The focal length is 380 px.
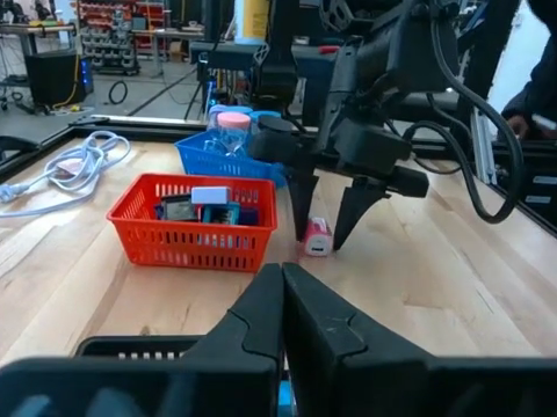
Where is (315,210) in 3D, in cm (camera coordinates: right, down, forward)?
(4.7, 0.2, 50.0)

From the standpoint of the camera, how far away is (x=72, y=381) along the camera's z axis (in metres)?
0.033

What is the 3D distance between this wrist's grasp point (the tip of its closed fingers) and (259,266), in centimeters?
28.3

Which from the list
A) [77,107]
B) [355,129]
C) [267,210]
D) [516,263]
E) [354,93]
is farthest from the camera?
[77,107]

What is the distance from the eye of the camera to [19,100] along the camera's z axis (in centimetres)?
396.5

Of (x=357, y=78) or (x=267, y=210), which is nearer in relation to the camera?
(x=357, y=78)

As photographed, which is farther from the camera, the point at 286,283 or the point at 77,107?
the point at 77,107

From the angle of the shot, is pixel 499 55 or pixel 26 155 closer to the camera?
pixel 26 155

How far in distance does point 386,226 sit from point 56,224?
393 millimetres

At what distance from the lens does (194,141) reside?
1.817 feet

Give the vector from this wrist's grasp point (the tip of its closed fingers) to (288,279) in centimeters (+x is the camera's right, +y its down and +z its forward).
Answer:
(0.1, -0.3, -1.9)

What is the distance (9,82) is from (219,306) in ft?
15.784

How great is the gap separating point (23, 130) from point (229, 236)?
12.758 feet

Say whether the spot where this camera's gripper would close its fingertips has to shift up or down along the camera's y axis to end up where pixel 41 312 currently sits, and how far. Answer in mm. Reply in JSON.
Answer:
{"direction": "down", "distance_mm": 65}

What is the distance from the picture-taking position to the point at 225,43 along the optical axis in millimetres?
1084

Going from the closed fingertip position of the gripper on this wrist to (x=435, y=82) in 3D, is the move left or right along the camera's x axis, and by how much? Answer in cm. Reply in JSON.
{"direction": "right", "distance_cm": 12.4}

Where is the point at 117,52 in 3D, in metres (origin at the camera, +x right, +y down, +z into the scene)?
(-2.047, -1.989, 4.622)

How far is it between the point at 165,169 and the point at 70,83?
13.757ft

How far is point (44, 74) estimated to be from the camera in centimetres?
370.0

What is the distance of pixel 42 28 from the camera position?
3899 millimetres

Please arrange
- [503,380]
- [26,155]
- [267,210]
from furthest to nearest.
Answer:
[26,155], [267,210], [503,380]

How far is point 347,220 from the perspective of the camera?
0.399 m

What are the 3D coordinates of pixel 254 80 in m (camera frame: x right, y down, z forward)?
(-0.042, -0.219, 0.642)

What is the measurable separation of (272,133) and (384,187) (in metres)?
0.128

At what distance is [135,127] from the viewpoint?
711mm

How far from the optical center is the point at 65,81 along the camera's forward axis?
12.800 ft

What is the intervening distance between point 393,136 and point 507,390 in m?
0.315
